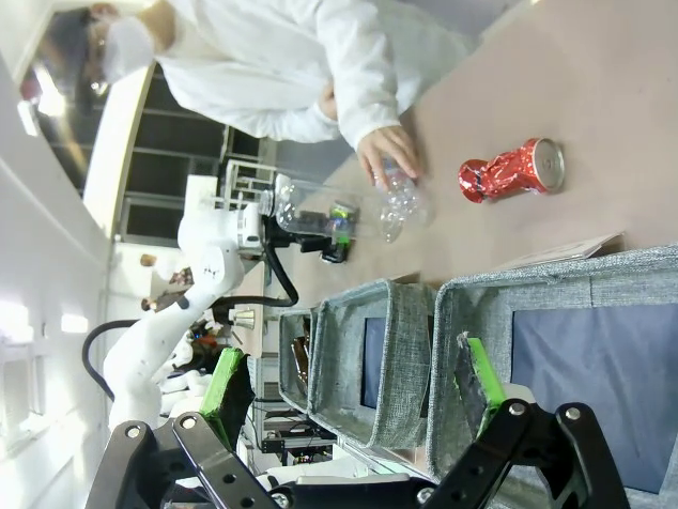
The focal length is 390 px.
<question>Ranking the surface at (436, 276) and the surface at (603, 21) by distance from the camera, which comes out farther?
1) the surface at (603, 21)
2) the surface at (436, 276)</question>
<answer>2</answer>
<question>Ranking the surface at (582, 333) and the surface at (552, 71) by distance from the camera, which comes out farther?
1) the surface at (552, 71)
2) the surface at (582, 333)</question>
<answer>1</answer>
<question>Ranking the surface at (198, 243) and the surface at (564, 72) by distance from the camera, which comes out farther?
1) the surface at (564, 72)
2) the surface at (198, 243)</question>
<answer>2</answer>
